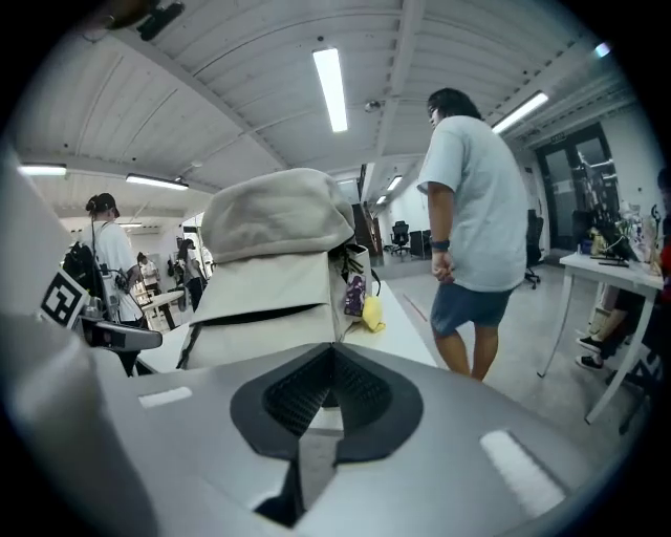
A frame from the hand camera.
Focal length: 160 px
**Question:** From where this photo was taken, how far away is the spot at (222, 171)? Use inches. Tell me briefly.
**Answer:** The camera is separated from the spot at (222, 171) by 97.0 in.

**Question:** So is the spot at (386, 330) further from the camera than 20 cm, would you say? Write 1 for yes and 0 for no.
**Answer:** 1

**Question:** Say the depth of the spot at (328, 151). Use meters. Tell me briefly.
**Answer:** The spot at (328, 151) is at a depth of 2.801 m.

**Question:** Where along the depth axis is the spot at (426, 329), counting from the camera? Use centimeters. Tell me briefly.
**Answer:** The estimated depth of the spot at (426, 329) from the camera is 139.1 cm.

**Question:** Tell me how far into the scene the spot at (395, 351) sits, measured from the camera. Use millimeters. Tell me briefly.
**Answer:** From the viewpoint of this photo, the spot at (395, 351) is 249 mm away.

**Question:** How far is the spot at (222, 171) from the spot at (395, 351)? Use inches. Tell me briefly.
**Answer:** The spot at (222, 171) and the spot at (395, 351) are 148.6 in apart.

